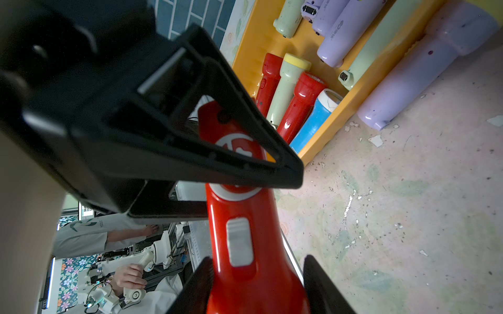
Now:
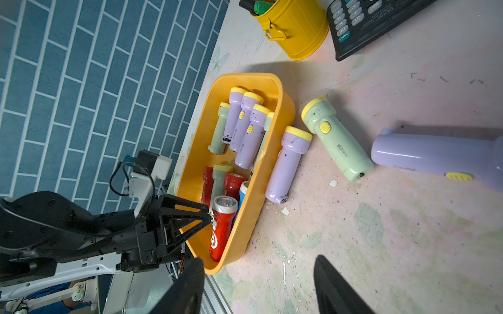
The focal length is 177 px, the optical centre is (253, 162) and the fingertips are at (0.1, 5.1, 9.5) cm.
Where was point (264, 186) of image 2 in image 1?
[361, 101]
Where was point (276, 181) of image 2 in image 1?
[389, 97]
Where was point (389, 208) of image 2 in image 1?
out of view
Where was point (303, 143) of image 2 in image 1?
[484, 30]
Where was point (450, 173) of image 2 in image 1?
out of view
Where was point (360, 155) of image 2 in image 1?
out of view
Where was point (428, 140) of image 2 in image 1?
out of view
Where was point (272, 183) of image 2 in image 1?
[378, 99]
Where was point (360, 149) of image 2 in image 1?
out of view
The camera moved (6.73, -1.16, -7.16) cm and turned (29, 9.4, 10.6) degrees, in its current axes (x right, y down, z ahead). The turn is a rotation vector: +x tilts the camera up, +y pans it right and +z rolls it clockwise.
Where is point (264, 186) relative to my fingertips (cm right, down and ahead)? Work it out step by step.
Match in image 1: (361, 101)
Lens distortion: small
Corrected for the turn = (361, 101) rotated by (-29, -9.4, -10.6) degrees = (316, 180)
Parallax in x = 316 − 264 = 52 px
Pixels from centre = 316 − 253 = 63 px
Depth = (focal length × move right − pixels from centre × move ahead) ÷ parallax = (177 × 6.73 − 63 × (-7.16)) ÷ 52 = (1191.21 − (-451.08)) ÷ 52 = 1642.29 ÷ 52 = 31.6 cm
Right of the camera ≈ 1.9 cm
Down from the camera ≈ 4.0 cm
From the fingertips = (right, down, depth) − fingertips = (1.9, 4.0, 31.6) − (0.1, 5.1, 9.5) = (1.8, -1.1, 22.1) cm
If I closed now, would that point be between the fingertips? no
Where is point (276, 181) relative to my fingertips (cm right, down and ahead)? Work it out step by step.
Match in image 1: (389, 97)
Lens distortion: small
Corrected for the turn = (389, 97) rotated by (-29, -9.4, -10.6) degrees = (336, 173)
Parallax in x = 336 − 276 = 60 px
Pixels from centre = 336 − 253 = 83 px
Depth = (focal length × move right − pixels from centre × move ahead) ÷ parallax = (177 × 6.73 − 83 × (-7.16)) ÷ 60 = (1191.21 − (-594.28)) ÷ 60 = 1785.49 ÷ 60 = 29.8 cm
Right of the camera ≈ 3.9 cm
Down from the camera ≈ 3.0 cm
From the fingertips = (right, down, depth) − fingertips = (3.9, 3.0, 29.8) − (0.1, 5.1, 9.5) = (3.8, -2.1, 20.3) cm
If I closed now, would that point be between the fingertips? no
